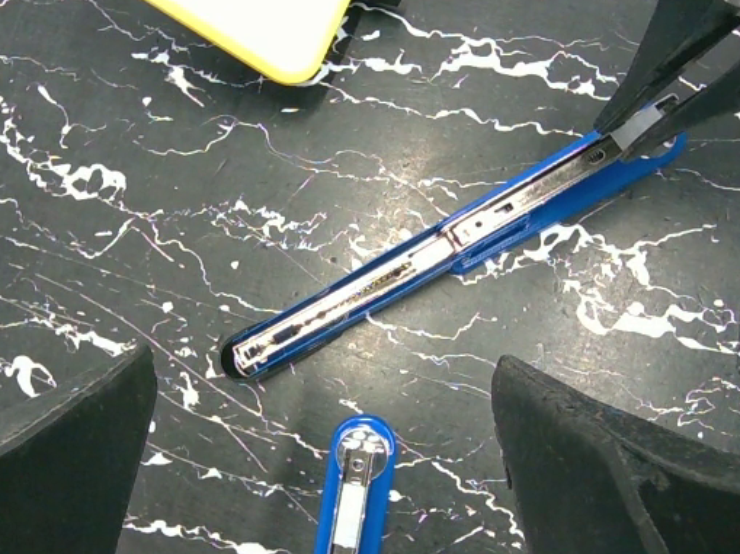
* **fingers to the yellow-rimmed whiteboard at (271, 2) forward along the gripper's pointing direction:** 24 cm.
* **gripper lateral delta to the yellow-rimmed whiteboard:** Left by 3 cm.
